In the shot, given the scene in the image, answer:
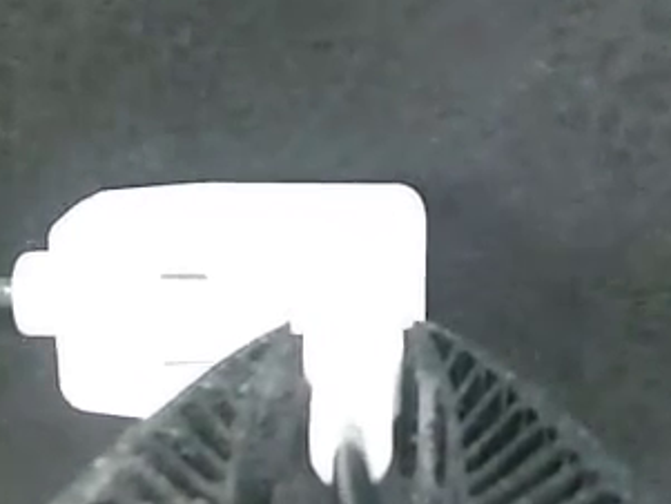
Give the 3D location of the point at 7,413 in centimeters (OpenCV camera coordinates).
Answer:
(-5.1, 2.5, 16.5)

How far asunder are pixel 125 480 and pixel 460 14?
2.96 inches

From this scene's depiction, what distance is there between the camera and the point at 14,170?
0.152 meters

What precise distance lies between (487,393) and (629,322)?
42 millimetres

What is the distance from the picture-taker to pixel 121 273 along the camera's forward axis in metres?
0.133

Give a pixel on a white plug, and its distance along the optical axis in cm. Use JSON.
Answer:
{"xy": [351, 415], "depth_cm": 12.5}

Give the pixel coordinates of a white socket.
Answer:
[230, 275]

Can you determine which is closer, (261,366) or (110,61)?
(261,366)

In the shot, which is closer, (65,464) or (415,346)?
(415,346)

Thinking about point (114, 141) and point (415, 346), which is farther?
point (114, 141)

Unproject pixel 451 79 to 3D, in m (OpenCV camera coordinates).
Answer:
(0.016, -0.024, 0.140)

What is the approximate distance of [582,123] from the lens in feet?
0.458

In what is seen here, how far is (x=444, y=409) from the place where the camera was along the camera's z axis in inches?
4.45

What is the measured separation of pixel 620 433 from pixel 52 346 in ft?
0.290

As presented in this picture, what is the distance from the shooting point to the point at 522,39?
0.137 m

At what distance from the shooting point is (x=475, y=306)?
150 mm

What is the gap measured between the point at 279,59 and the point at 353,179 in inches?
0.78

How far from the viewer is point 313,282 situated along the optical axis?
0.129 meters

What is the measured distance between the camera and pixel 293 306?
0.425 feet
